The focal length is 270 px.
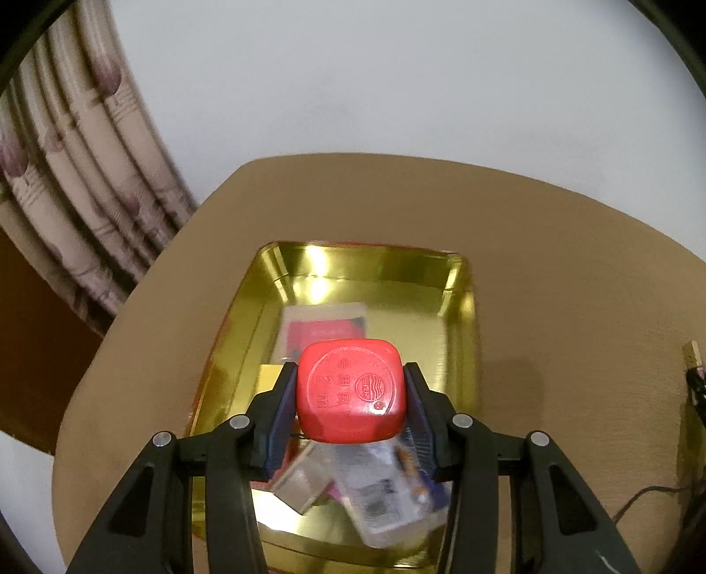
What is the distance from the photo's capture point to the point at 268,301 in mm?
236

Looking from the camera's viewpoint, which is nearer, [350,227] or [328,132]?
[350,227]

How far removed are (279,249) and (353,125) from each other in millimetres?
320

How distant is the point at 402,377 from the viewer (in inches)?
3.97

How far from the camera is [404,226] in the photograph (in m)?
0.31

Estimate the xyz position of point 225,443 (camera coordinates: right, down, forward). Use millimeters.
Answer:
(-35, 41, 63)

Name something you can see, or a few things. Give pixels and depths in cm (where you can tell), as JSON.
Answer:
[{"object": "red plastic tape-measure case", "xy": [351, 391], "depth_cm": 9.7}, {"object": "red card", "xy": [324, 329], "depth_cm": 21.0}, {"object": "gold tin tray", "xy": [461, 318], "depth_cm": 19.0}, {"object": "curtain", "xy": [75, 177]}, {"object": "clear box", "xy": [377, 490]}]

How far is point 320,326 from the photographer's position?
0.698ft

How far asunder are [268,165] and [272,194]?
0.380ft

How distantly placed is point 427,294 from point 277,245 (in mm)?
138

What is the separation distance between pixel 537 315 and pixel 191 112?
709 mm

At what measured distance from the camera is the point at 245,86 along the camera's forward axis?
14.19 inches

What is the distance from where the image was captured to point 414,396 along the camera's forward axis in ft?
0.29

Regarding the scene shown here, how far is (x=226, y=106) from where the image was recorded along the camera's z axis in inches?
15.71

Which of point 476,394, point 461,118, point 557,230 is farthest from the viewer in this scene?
point 461,118

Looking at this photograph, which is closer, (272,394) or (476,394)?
(272,394)

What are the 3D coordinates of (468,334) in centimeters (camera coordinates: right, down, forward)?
(7.9, 2.4, 16.9)

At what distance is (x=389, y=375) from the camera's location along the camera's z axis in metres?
0.10
